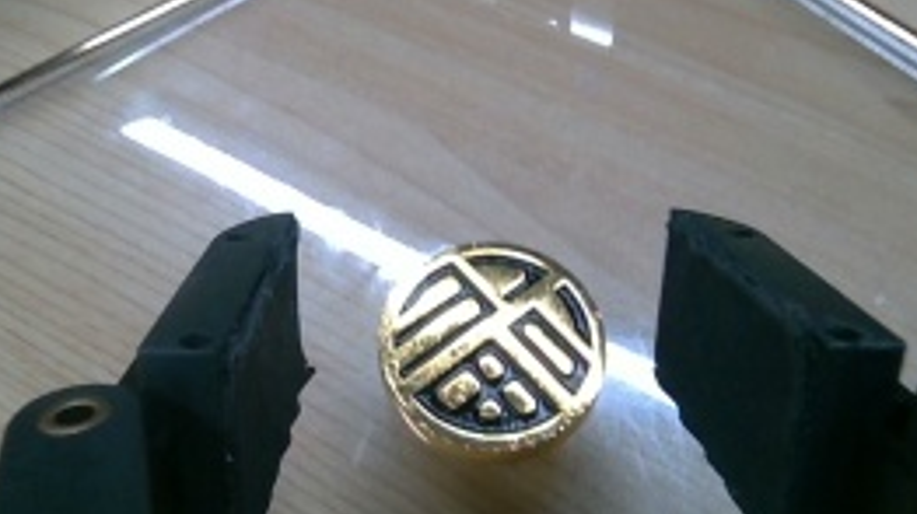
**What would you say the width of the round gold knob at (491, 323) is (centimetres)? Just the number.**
3.1

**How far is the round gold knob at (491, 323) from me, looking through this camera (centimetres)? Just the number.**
11.0

